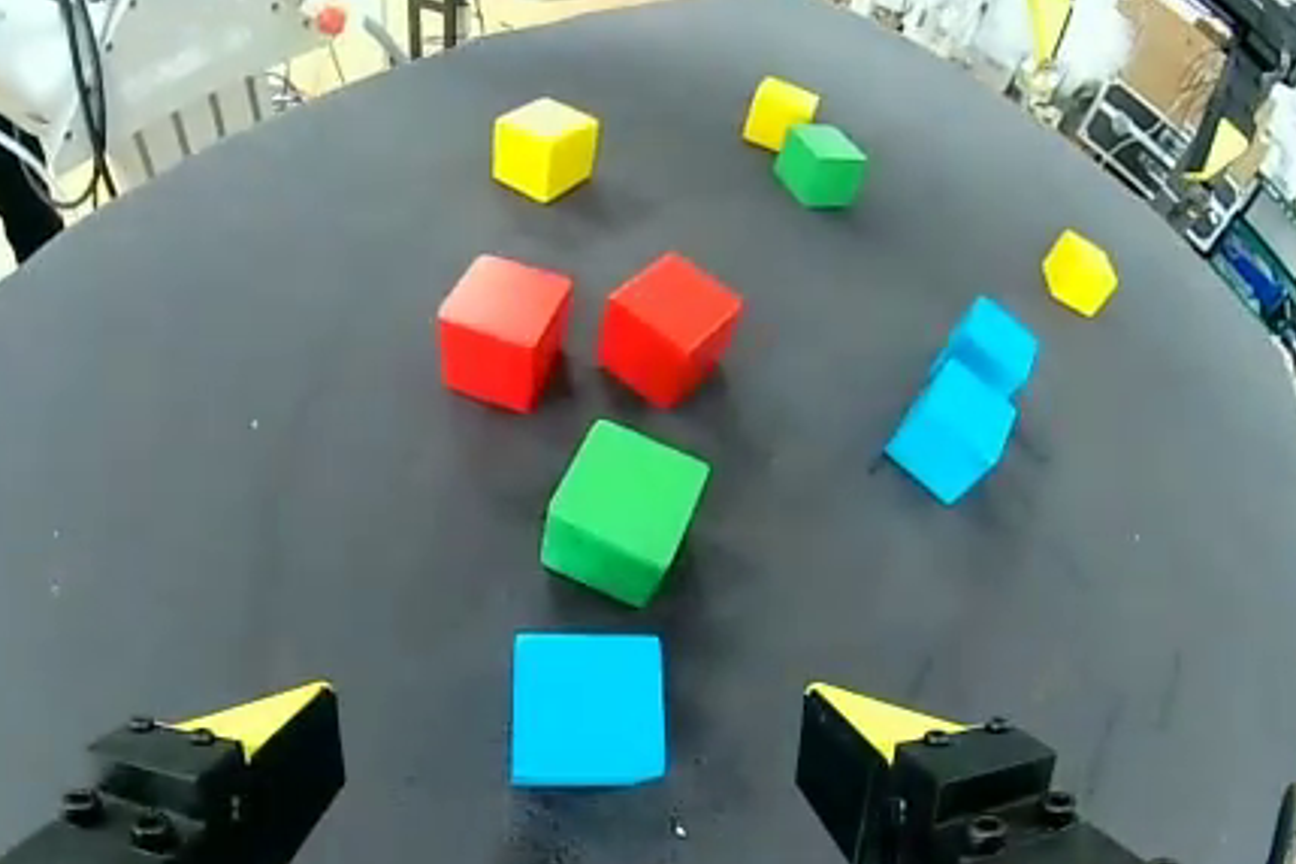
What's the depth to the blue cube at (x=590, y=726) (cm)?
11.8 cm.
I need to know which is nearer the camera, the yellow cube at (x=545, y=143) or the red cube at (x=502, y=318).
The red cube.
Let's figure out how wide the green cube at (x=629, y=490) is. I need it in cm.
3.0 cm.
